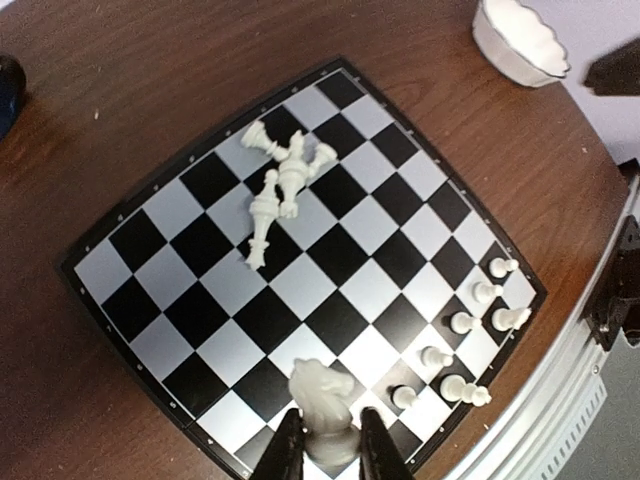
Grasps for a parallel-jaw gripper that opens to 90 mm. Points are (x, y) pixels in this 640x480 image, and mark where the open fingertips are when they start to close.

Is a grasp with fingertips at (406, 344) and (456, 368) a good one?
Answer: No

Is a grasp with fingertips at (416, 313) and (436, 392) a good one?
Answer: No

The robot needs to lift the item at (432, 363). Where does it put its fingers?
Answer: [[413, 371], [453, 341]]

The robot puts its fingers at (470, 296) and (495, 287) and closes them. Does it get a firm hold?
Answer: Yes

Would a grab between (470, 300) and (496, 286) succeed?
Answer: Yes

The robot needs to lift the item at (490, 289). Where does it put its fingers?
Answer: [[478, 276], [490, 307]]

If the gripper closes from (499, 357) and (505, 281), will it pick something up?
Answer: Yes

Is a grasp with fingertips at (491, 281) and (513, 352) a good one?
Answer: No

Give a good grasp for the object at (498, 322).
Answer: [[502, 337], [505, 301]]

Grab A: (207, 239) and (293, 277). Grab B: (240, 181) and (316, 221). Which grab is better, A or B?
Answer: B

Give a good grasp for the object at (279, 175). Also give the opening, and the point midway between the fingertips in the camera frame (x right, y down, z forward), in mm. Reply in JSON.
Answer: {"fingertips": [[246, 178], [312, 220]], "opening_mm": 52, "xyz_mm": [-33, -33, 217]}

